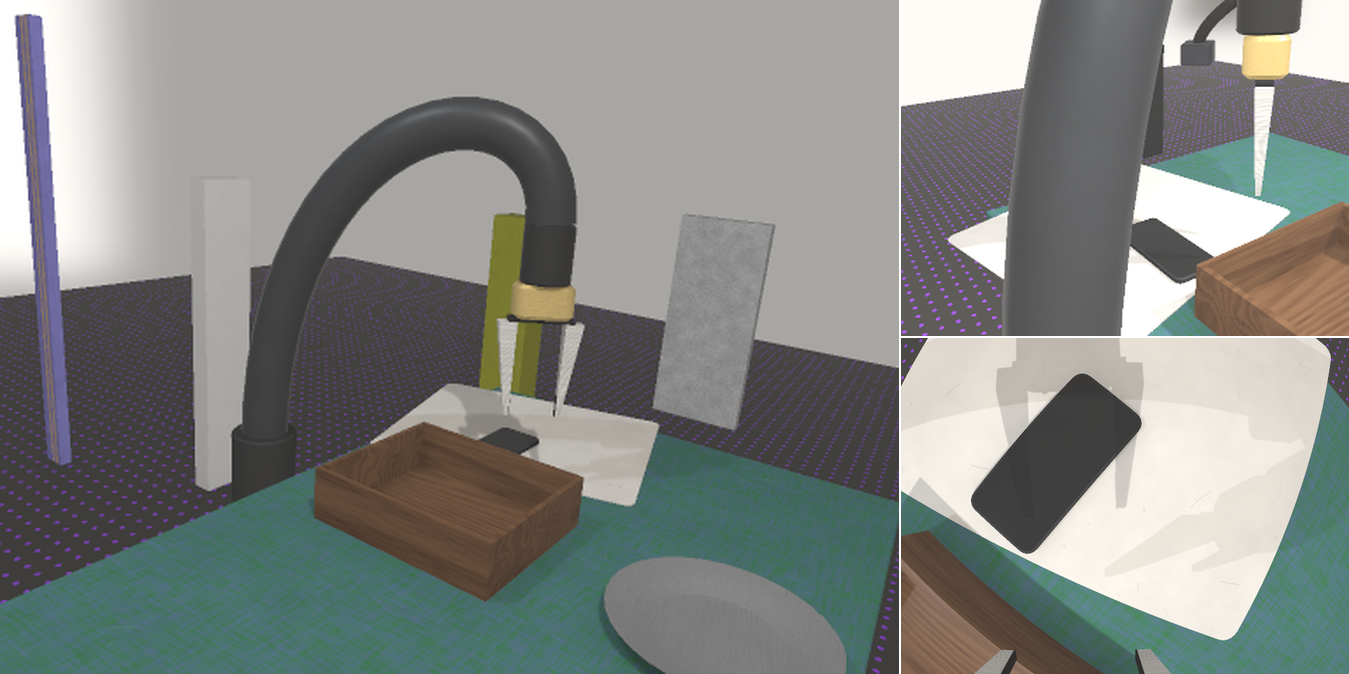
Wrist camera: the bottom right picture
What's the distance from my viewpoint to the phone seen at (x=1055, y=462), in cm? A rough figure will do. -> 22 cm
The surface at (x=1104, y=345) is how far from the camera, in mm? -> 230 mm
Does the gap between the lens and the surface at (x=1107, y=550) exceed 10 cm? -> Yep
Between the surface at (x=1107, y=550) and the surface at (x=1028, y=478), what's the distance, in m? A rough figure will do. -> 0.08 m
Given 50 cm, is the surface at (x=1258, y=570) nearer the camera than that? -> Yep
